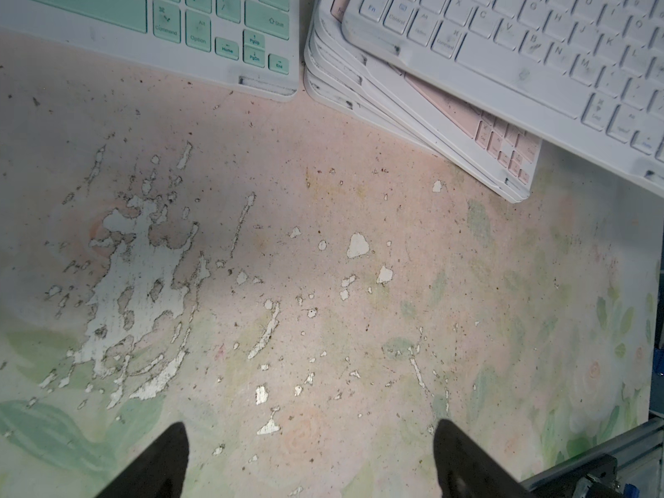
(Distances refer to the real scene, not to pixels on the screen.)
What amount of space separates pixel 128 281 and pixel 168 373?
0.056 m

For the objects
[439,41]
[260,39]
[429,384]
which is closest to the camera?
[260,39]

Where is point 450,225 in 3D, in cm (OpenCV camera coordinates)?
(10.9, -2.0, 26.8)

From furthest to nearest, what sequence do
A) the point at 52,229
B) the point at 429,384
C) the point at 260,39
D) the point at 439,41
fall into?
the point at 429,384 > the point at 439,41 > the point at 260,39 > the point at 52,229

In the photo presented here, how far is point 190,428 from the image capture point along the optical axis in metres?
0.165

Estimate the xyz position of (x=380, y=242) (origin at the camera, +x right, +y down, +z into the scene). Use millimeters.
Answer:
(38, -4, 230)

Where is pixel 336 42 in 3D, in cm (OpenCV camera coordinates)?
(0.2, -12.4, 18.5)

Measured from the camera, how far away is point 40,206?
13.2 centimetres

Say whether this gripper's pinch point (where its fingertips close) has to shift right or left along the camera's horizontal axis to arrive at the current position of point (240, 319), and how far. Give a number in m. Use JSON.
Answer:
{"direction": "left", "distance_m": 0.054}

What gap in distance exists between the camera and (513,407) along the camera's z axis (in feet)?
1.056

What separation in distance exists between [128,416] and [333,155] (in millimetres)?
203

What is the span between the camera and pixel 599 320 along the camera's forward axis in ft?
1.329

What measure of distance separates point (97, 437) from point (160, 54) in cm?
20.3

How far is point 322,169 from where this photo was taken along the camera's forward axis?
205 millimetres

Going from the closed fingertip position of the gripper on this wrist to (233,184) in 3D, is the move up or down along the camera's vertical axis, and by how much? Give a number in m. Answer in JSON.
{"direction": "up", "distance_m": 0.092}

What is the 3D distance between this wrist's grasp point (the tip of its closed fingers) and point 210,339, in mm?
105

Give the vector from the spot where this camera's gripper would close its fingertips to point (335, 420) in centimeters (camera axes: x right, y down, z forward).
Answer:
(0.8, 7.1, 12.1)

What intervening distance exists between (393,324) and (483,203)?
5.88 inches

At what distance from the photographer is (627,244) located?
438mm

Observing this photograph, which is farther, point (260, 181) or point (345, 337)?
point (345, 337)

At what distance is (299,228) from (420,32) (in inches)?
5.83

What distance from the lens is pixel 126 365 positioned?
150mm

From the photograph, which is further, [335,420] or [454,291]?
[454,291]

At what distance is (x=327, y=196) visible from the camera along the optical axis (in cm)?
20.7

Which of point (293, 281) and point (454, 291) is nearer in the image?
point (293, 281)

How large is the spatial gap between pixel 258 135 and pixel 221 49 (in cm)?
5.0

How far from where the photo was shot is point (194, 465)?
0.547 feet
